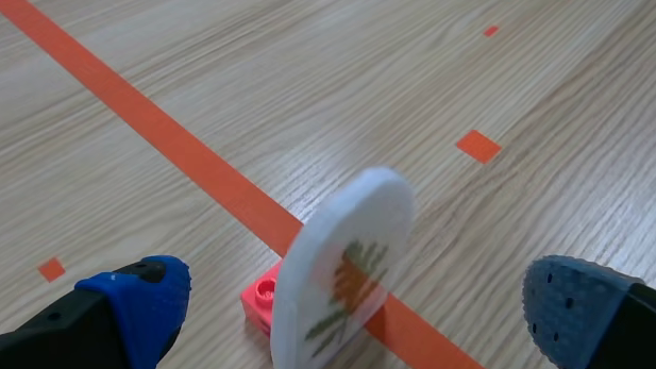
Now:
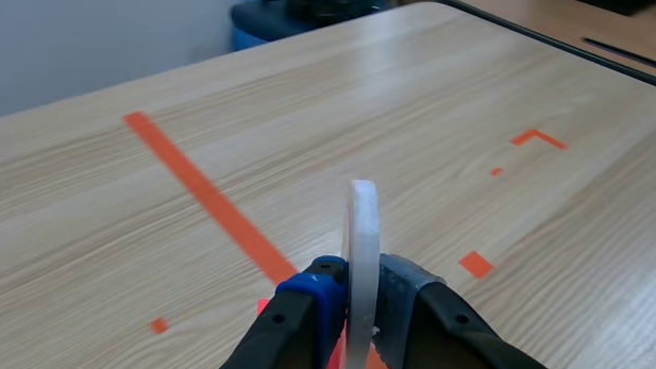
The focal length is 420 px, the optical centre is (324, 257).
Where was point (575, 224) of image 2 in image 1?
[597, 87]
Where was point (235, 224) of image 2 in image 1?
[153, 124]
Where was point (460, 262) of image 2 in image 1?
[458, 144]
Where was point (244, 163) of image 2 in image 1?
[160, 45]
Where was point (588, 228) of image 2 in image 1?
[613, 89]
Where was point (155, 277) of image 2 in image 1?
[44, 203]
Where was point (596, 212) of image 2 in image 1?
[622, 69]
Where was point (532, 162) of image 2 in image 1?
[535, 16]
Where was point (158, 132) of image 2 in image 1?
[40, 15]
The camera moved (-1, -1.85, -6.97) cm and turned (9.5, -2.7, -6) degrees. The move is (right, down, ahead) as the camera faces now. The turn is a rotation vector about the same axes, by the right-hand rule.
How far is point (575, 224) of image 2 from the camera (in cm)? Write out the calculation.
Same point in image 1: (597, 87)
Lens distortion: small
With the camera's turn undone = (597, 87) rotated by (-9.5, 2.7, 6) degrees = (625, 189)
Disparity in x = 625 - 575 = 50 px
Pixels from centre = 625 - 324 = 301 px
Depth = (focal length * move right - pixels from centre * move ahead) / disparity = (420 * (-1) - 301 * (-6.97)) / 50 = (-420 - (-2097.97)) / 50 = 1677.97 / 50 = 33.6 cm
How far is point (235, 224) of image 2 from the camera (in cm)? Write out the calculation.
Same point in image 1: (153, 124)
Lens distortion: small
With the camera's turn undone = (153, 124) rotated by (-9.5, 2.7, 6) degrees = (192, 184)
Disparity in x = 192 - 235 = -43 px
Pixels from centre = 192 - 324 = -132 px
Depth = (focal length * move right - pixels from centre * move ahead) / disparity = (420 * (-1) - (-132) * (-6.97)) / (-43) = (-420 - 920.04) / (-43) = -1340.04 / (-43) = 31.2 cm
